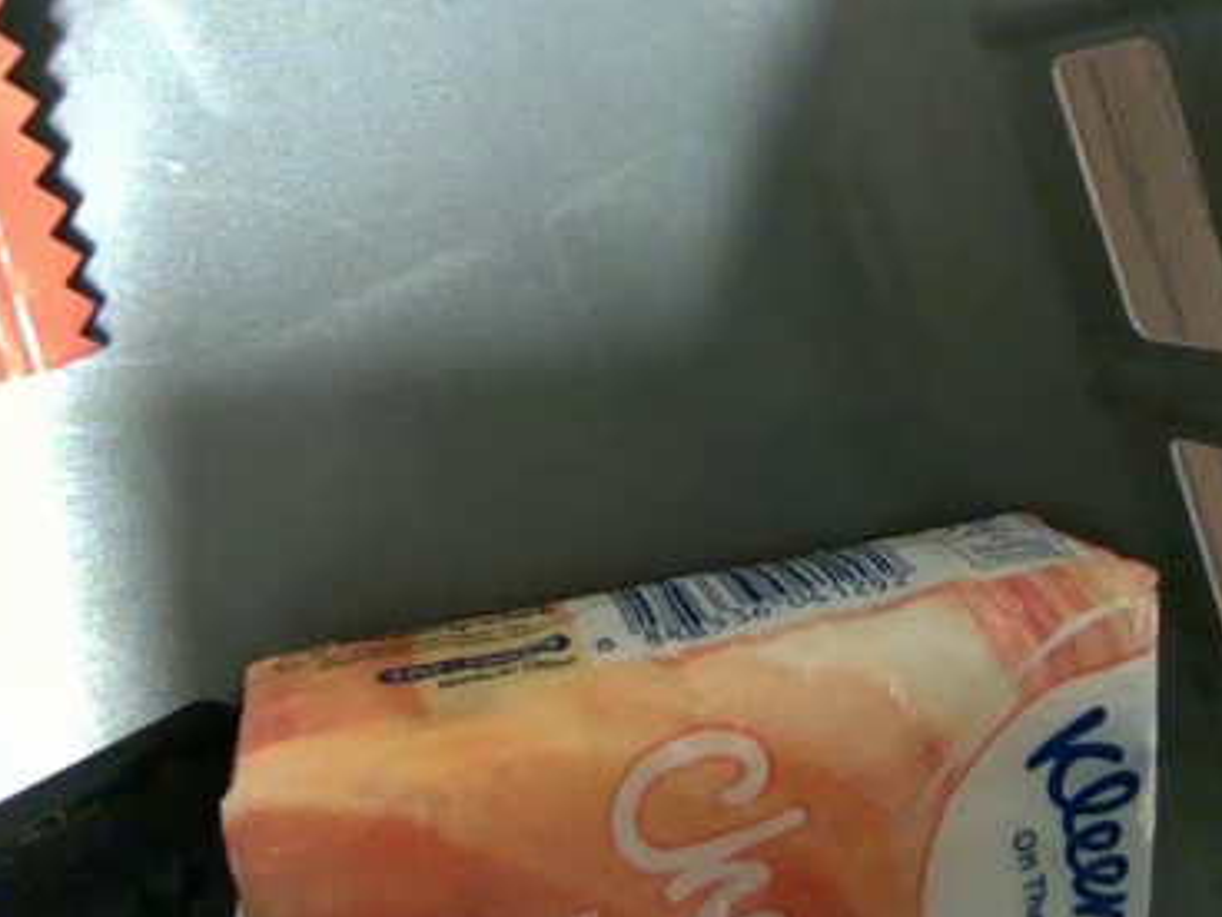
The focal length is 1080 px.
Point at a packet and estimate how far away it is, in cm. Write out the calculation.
Location: (768, 769)
Endpoints: (240, 747), (1153, 747)
Size in pixels = 1153 - 240 = 913 px
Physical size ≈ 7.0 cm
Distance from the camera = focal length · physical size / size in pixels = 1080 · 7.0 / 913 = 8.3 cm
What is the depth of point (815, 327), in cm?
9.9
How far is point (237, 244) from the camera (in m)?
0.085
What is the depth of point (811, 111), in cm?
9.6
